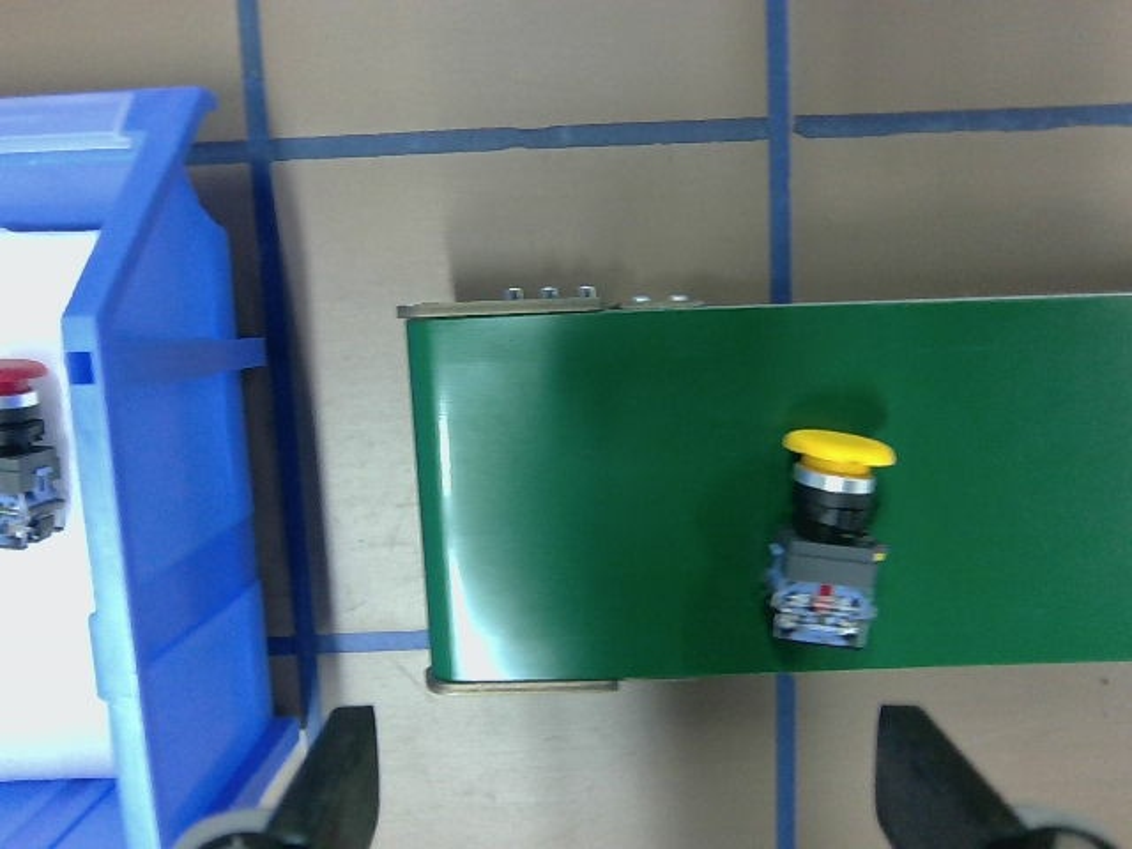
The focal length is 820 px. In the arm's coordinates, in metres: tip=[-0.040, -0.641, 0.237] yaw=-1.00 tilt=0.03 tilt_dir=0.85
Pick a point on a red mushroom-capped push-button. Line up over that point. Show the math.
Red mushroom-capped push-button: at (18, 372)
Spot straight below the gripper: (608, 532)
Offset right in the image: about -0.245 m
Offset up in the image: about 0.070 m
Image right, in the arm's axes = (cos(yaw), sin(yaw)) = (cos(-1.00), sin(-1.00)) = (0.540, -0.841)
Image up, in the arm's axes = (-sin(yaw), cos(yaw)) = (0.841, 0.540)
Move = offset right * image right + offset up * image up = -0.245 * (0.540, -0.841) + 0.070 * (0.841, 0.540) = (-0.073, 0.244) m
Goal = tip + move = (-0.040, -0.641) + (-0.073, 0.244) = (-0.113, -0.397) m
Distance to move = sqrt((-0.073)^2 + 0.244^2) = 0.255 m
Lined up before moving (within 0.02 m)? 0.255 >= 0.02, so no
